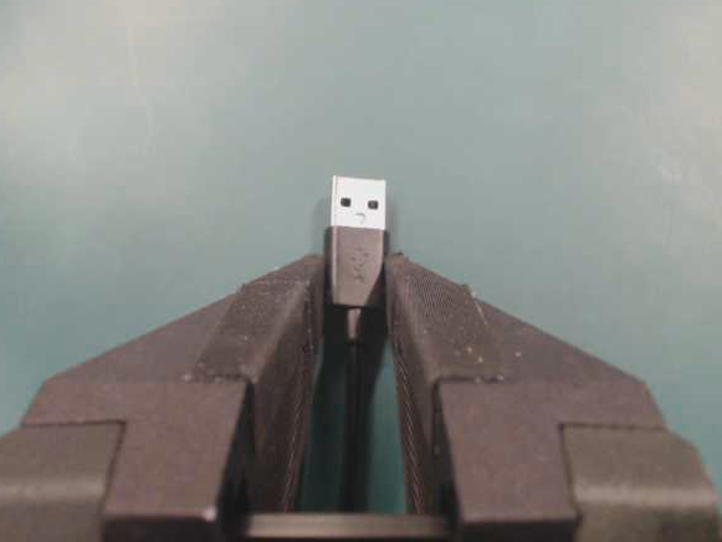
Give me the range from the camera to pixel x=670, y=193. A rough figure will do.
=> About 168 mm.
Give me the range from the camera to pixel x=595, y=482. A rough figure will do.
=> About 73 mm.
Give me the range from the camera to pixel x=354, y=81. A rough figure will do.
=> About 175 mm.
Give me the range from the camera to pixel x=52, y=226. A rough figure will do.
=> About 167 mm.
Give me the range from the camera to pixel x=77, y=338. A rough figure will do.
=> About 160 mm.
Give me the range from the camera to pixel x=11, y=101. A rough figure will do.
=> About 175 mm.
